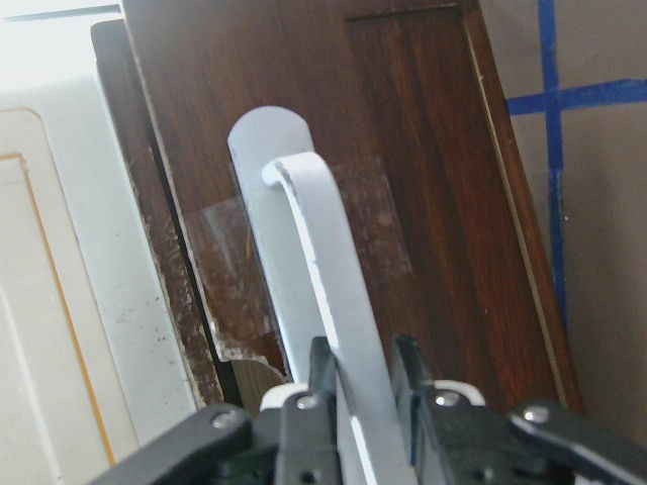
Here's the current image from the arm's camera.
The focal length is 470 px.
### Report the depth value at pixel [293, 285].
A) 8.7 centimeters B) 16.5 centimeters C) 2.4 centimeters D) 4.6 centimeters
B) 16.5 centimeters

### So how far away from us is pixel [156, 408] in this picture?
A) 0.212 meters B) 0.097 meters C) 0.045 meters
A) 0.212 meters

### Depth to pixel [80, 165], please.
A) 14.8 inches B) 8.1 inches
B) 8.1 inches

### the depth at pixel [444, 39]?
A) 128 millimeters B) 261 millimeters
B) 261 millimeters

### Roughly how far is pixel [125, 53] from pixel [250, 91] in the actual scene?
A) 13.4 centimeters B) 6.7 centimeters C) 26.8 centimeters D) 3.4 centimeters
B) 6.7 centimeters

